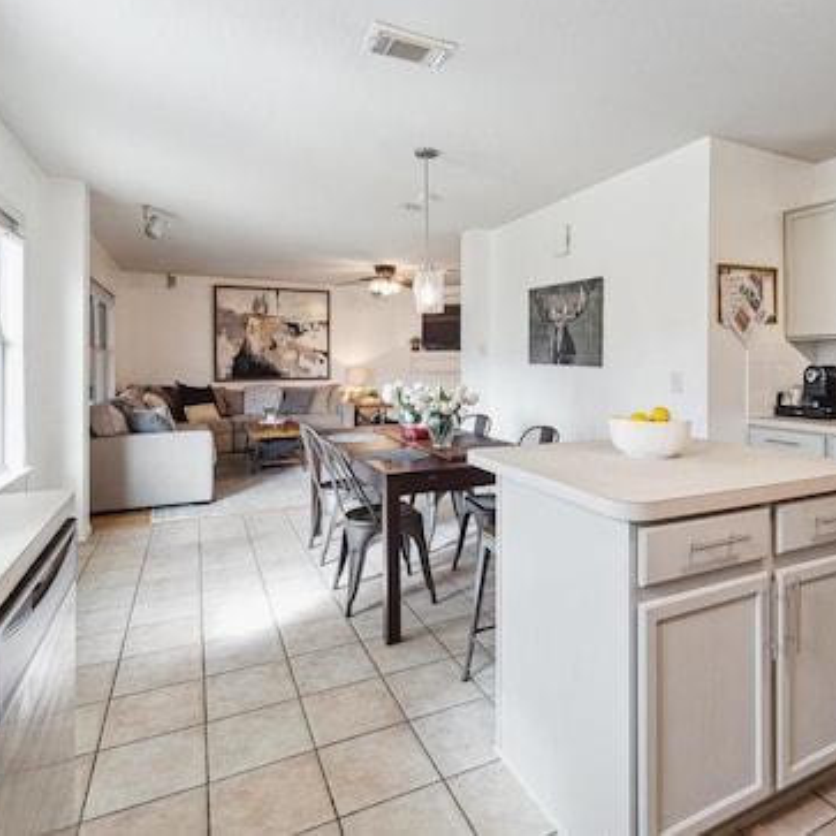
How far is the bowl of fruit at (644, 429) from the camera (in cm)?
180.9
